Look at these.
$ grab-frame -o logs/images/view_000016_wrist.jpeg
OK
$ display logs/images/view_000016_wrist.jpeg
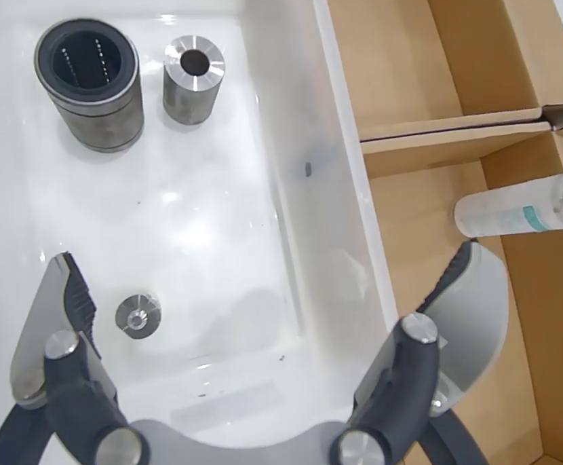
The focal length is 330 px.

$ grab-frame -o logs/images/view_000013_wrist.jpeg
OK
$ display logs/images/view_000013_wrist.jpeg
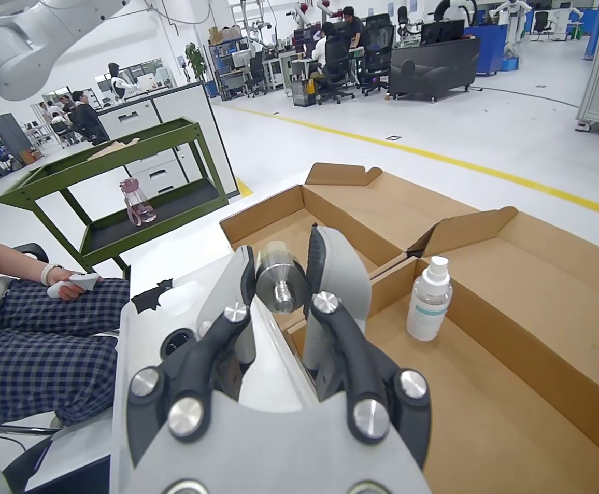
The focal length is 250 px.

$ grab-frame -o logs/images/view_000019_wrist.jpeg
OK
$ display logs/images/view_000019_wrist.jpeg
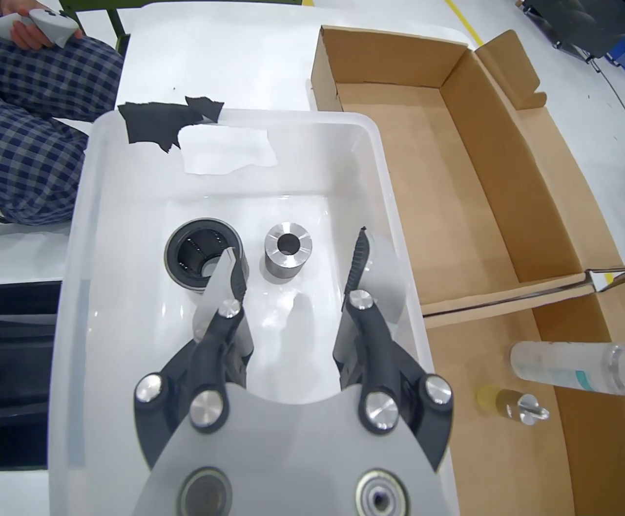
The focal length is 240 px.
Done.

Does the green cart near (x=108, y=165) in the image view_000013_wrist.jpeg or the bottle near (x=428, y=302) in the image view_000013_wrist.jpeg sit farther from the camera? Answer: green cart
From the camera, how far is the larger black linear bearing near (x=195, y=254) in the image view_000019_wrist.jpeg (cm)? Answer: 18.4
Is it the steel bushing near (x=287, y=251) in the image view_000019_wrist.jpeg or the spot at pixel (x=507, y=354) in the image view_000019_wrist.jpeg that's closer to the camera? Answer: steel bushing near (x=287, y=251) in the image view_000019_wrist.jpeg
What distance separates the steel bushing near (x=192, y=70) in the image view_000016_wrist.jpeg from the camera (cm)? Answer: 20.6
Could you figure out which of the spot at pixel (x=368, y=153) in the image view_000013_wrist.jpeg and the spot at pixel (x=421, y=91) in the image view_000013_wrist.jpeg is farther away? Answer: spot at pixel (x=421, y=91) in the image view_000013_wrist.jpeg
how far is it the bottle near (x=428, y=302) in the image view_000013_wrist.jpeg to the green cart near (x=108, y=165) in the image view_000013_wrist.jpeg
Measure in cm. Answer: 102.1
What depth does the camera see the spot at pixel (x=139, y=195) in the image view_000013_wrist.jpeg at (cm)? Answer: 109.6
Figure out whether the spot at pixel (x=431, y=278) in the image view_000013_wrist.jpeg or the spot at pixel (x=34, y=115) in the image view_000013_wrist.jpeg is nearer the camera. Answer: spot at pixel (x=431, y=278) in the image view_000013_wrist.jpeg
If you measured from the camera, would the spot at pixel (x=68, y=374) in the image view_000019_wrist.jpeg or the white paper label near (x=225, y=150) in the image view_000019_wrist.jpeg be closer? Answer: spot at pixel (x=68, y=374) in the image view_000019_wrist.jpeg
